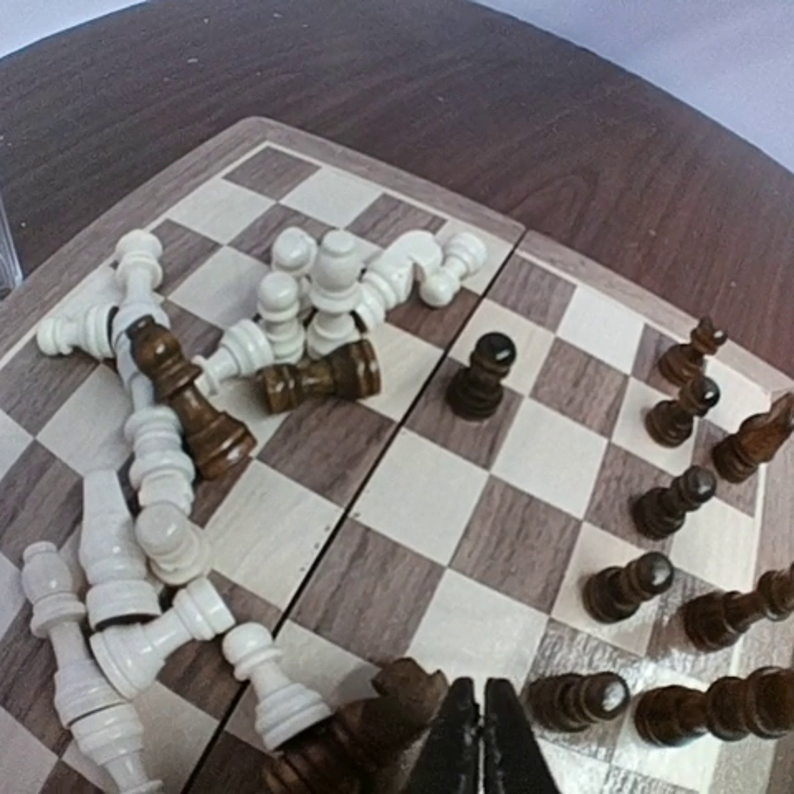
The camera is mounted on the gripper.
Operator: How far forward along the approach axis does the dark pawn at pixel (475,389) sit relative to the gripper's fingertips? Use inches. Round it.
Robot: 3 in
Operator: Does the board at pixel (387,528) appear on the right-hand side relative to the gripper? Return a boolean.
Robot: false
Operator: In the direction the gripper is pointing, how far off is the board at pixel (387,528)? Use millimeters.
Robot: 51 mm
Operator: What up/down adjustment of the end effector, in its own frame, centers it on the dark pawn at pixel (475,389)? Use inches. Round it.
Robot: 1 in up
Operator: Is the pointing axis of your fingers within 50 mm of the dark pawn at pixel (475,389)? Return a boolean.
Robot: true
